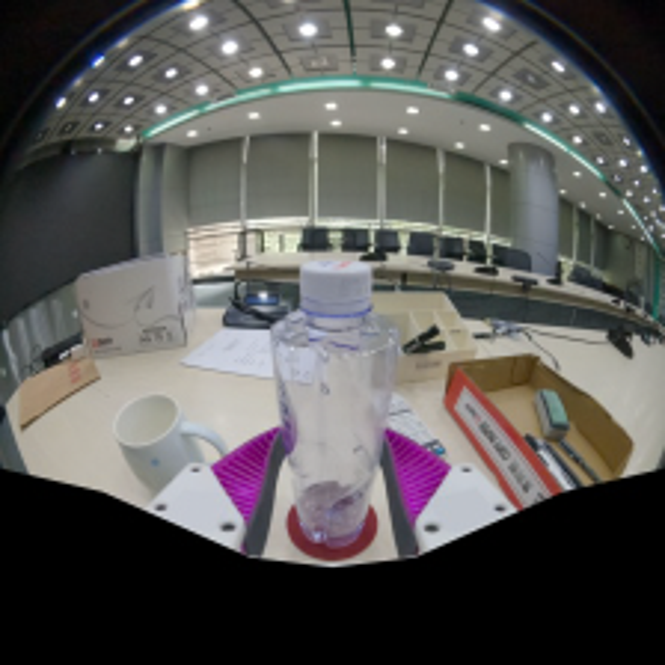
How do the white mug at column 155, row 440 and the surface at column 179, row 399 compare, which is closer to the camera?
The white mug at column 155, row 440.
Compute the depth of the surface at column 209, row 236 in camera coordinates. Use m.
4.611 meters.
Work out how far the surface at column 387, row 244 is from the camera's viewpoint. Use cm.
473.1 centimeters.
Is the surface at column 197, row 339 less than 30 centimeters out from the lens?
No.
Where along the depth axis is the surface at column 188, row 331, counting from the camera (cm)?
59.8 centimeters.
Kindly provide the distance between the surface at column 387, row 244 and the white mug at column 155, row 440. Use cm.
502.7 centimeters.
